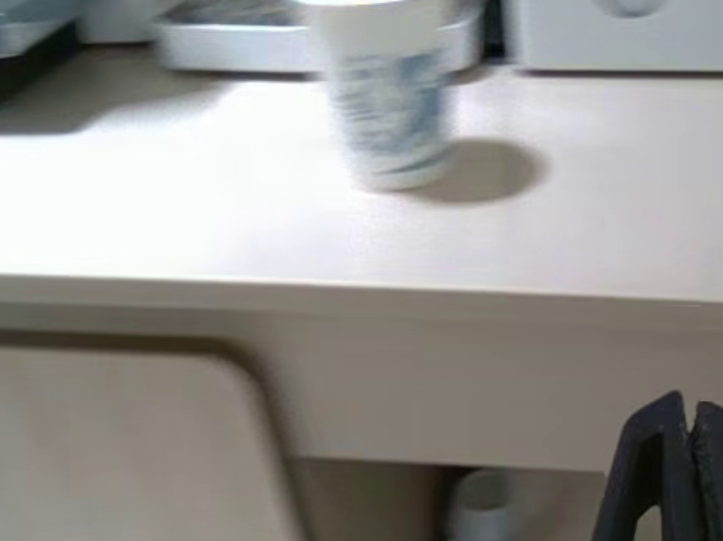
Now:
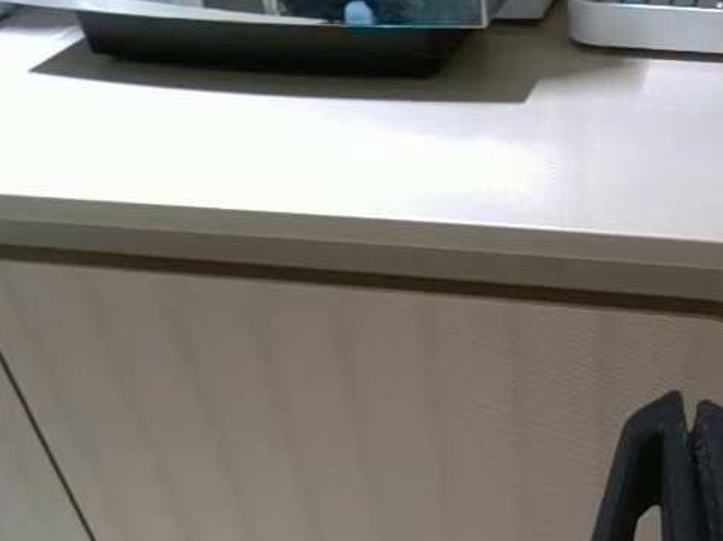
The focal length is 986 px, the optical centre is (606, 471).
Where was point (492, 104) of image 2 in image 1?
[44, 134]
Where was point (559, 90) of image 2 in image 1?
[125, 118]
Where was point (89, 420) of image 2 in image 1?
out of view
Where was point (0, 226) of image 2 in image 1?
out of view
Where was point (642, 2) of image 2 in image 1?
[230, 23]
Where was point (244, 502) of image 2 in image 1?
out of view
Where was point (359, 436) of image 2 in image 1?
out of view
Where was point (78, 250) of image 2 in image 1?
out of view
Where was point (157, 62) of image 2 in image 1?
out of view
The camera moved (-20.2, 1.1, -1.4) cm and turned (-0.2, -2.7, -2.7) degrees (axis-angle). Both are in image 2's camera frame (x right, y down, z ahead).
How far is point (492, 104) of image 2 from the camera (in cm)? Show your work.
Same point in image 1: (44, 134)
Lens distortion: small
Corrected for the turn = (44, 134) rotated by (0.2, 2.7, 2.7) degrees = (119, 114)
Disparity in x = 119 - 492 = -373 px
Pixels from centre = 119 - 606 = -487 px
Depth = (focal length * move right - pixels from centre * move ahead) / disparity = (986 * (-20.2) - (-487) * (-1.4)) / (-373) = (-19917.2 - 681.8) / (-373) = -20599 / (-373) = 55.2 cm
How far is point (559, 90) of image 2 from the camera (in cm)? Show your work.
Same point in image 1: (125, 118)
Lens distortion: small
Corrected for the turn = (125, 118) rotated by (0.2, 2.7, 2.7) degrees = (197, 101)
Disparity in x = 197 - 559 = -362 px
Pixels from centre = 197 - 606 = -409 px
Depth = (focal length * move right - pixels from centre * move ahead) / disparity = (986 * (-20.2) - (-409) * (-1.4)) / (-362) = (-19917.2 - 572.6) / (-362) = -20489.8 / (-362) = 56.6 cm
